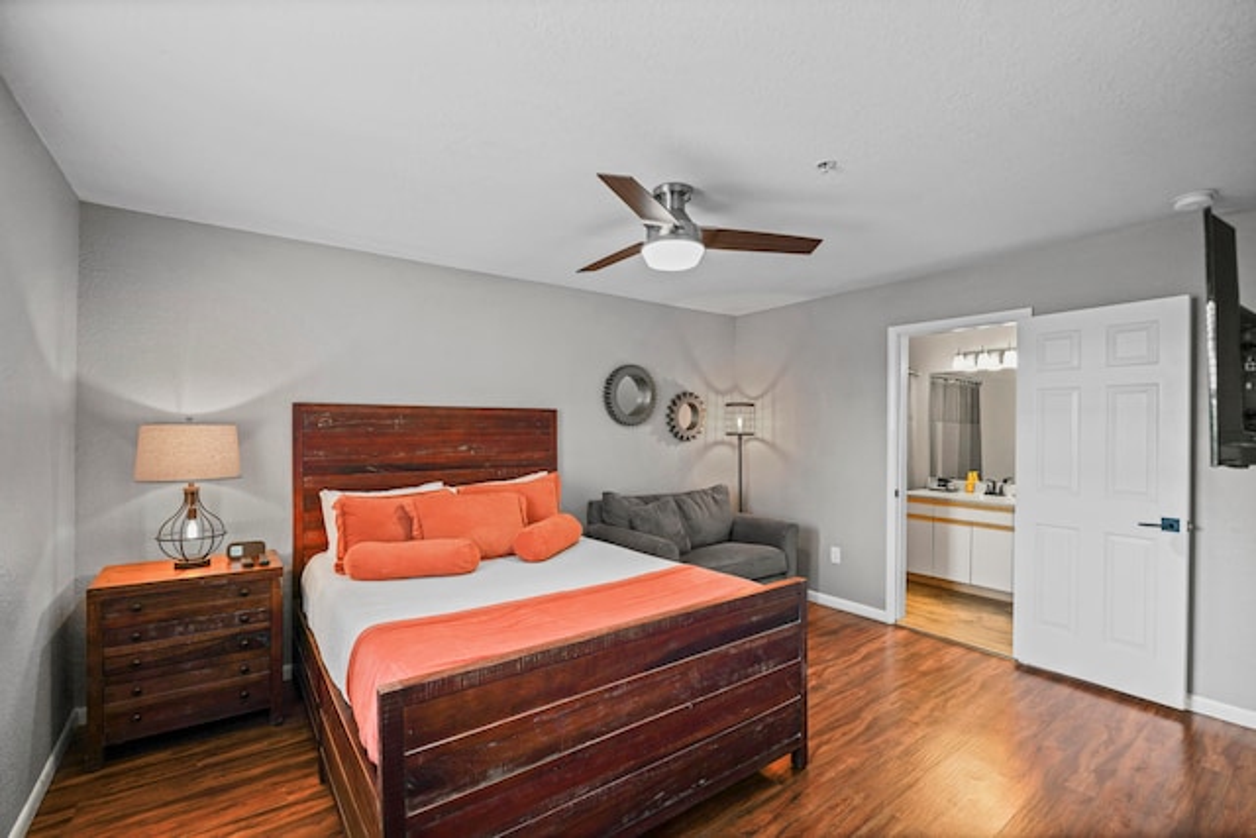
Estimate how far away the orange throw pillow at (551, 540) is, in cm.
329.9
